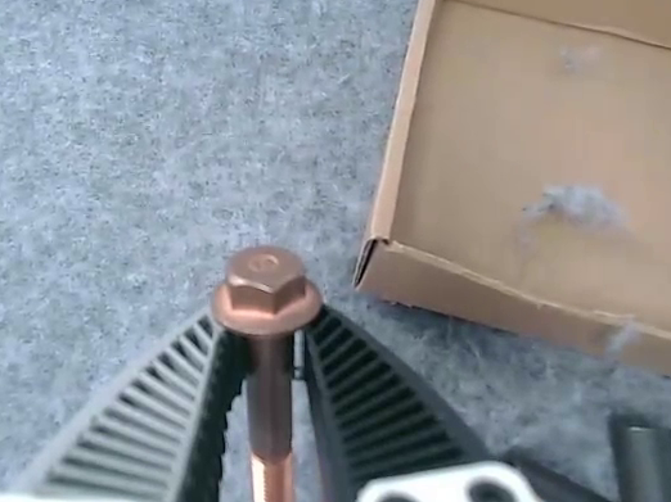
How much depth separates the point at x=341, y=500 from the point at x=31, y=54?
17.6 cm.
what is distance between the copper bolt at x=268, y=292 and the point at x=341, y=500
3.9 cm.
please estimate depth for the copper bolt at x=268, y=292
10.6 cm.
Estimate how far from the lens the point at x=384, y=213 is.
18.3 cm.
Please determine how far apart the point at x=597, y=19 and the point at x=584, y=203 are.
9.5 cm.
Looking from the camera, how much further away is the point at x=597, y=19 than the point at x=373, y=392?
17.8 cm.
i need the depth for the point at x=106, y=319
21.0 cm.
